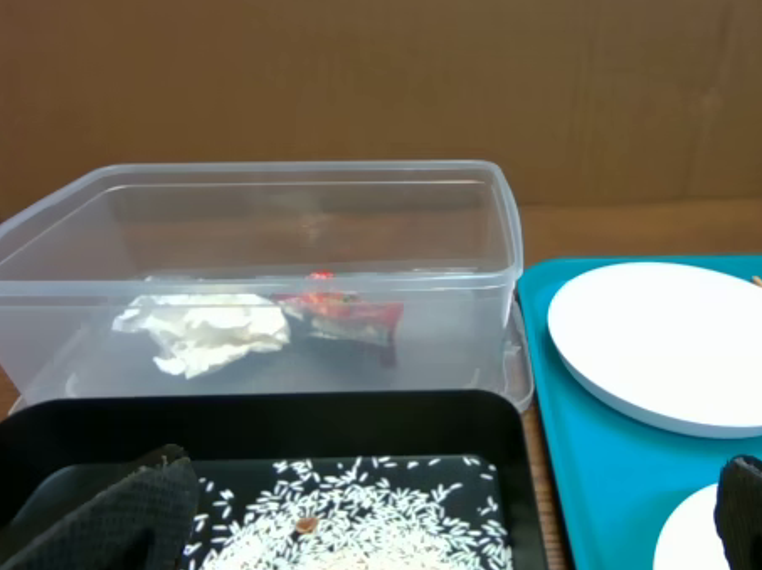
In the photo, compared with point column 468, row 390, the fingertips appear lower.
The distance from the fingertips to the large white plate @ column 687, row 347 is 0.331 m.
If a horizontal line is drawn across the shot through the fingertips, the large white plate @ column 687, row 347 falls above it.
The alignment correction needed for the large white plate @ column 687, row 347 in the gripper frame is 0.161 m right and 0.137 m down.
